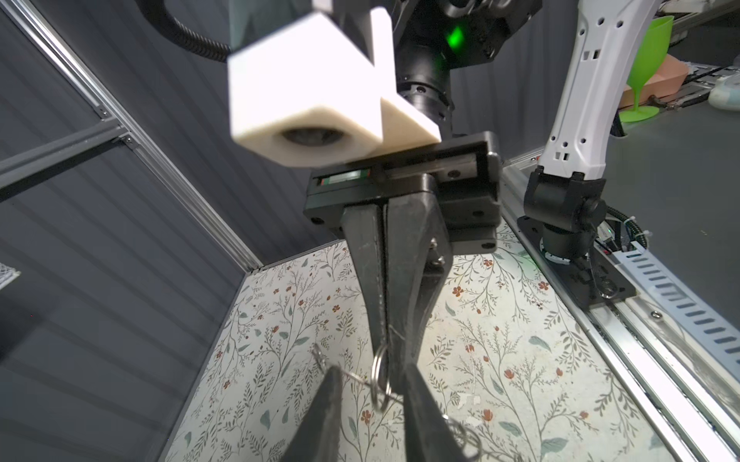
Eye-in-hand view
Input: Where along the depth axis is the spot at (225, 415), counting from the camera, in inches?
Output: 18.6 inches
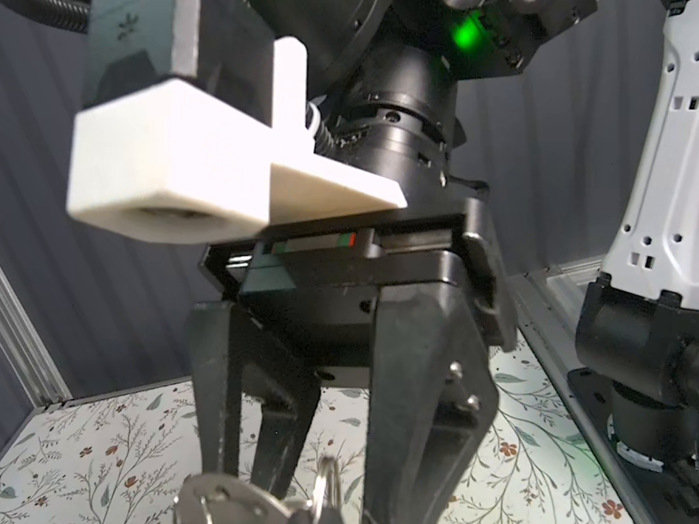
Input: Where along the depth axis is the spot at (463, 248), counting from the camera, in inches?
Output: 5.6 inches
